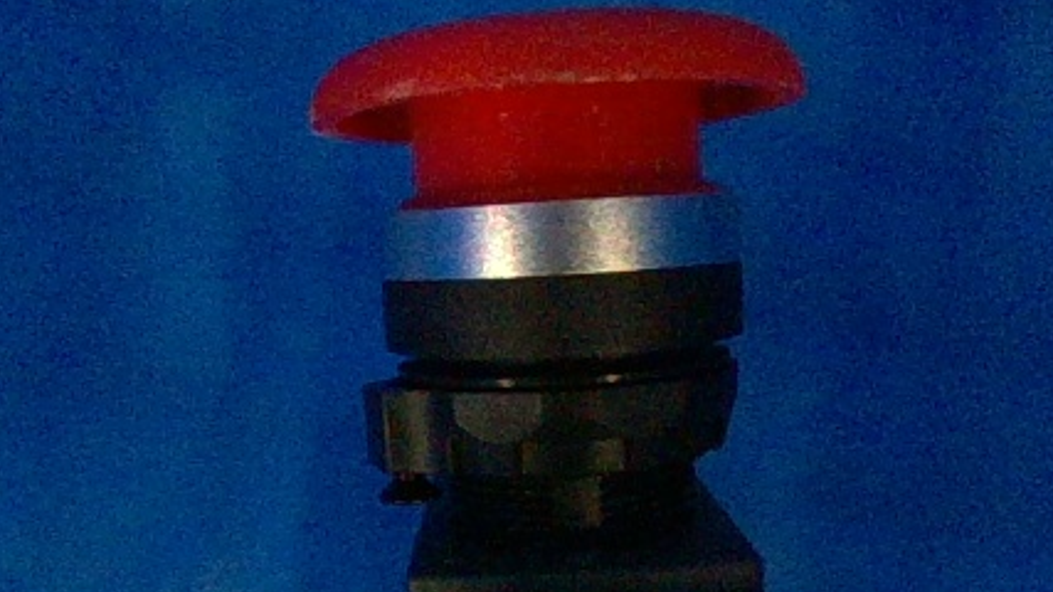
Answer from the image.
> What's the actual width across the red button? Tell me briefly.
The breadth of the red button is about 0.5in.
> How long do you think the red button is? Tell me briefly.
At full length, the red button measures close to 1.5in.
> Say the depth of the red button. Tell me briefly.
The red button is at a depth of 2.9in.
